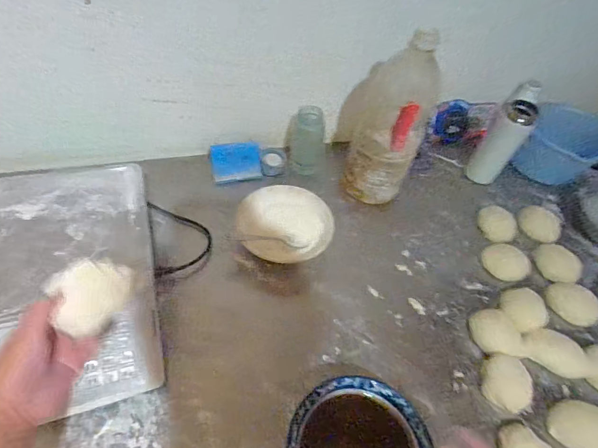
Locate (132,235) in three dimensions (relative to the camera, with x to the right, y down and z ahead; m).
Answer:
(-0.244, 0.017, 0.539)

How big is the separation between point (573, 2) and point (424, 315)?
73.4cm

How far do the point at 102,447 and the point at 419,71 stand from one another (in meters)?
0.680

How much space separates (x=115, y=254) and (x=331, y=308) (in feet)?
1.100

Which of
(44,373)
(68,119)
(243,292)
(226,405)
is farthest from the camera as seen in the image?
(68,119)

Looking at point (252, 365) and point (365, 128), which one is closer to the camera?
point (252, 365)

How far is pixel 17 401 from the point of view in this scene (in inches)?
11.72

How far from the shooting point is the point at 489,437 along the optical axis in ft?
1.669

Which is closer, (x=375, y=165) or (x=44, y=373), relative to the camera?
(x=44, y=373)

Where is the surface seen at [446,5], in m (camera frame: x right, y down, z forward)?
(0.402, -0.596, 1.036)

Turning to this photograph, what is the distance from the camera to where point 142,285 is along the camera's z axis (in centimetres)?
49.9

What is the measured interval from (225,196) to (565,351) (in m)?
0.637

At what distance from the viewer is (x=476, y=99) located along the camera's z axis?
97.4 cm

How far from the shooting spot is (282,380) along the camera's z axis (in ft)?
1.803

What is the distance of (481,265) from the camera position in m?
0.705

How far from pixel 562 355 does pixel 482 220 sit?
0.265m

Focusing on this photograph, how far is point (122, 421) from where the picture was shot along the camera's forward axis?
1.568ft

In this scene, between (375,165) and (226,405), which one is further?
(375,165)

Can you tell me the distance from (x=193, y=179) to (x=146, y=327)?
393 millimetres

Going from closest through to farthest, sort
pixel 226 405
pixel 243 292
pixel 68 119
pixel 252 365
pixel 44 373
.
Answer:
pixel 44 373 → pixel 226 405 → pixel 252 365 → pixel 243 292 → pixel 68 119

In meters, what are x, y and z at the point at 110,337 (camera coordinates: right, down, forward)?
(-0.248, 0.150, 0.482)

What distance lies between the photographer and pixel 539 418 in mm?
535

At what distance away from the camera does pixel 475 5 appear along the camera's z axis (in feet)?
3.209
